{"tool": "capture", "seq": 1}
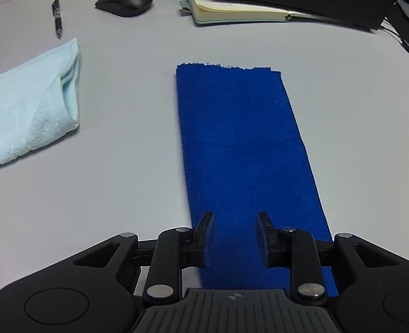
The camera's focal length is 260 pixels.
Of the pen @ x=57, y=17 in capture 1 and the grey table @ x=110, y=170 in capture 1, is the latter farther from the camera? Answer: no
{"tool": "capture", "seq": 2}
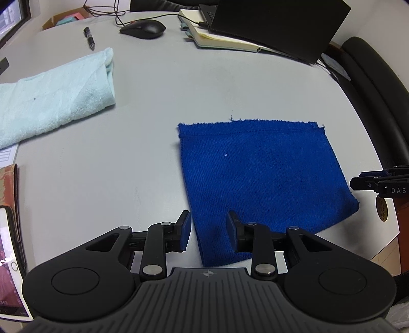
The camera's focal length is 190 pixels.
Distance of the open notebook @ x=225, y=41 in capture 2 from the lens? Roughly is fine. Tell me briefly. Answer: 33 cm from the camera.
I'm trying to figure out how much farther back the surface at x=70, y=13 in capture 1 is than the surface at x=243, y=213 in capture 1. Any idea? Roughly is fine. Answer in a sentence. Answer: It's 12 cm farther away.
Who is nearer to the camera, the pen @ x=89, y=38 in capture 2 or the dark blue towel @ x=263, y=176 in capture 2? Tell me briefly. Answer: Going with the dark blue towel.
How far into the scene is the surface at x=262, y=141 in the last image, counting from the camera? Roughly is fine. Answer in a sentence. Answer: It's roughly 26 cm from the lens.
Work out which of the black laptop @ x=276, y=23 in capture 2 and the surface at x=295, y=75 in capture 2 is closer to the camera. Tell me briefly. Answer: The black laptop @ x=276, y=23 in capture 2, it seems.
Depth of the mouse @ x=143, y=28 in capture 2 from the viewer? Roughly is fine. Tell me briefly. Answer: 31 cm, roughly.
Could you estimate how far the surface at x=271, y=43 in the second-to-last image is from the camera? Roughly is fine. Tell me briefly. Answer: Estimated at 32 cm.
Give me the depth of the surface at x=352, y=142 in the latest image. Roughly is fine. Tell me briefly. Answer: Depth: 32 cm.
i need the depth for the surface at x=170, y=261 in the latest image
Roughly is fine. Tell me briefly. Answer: Somewhere near 17 cm.
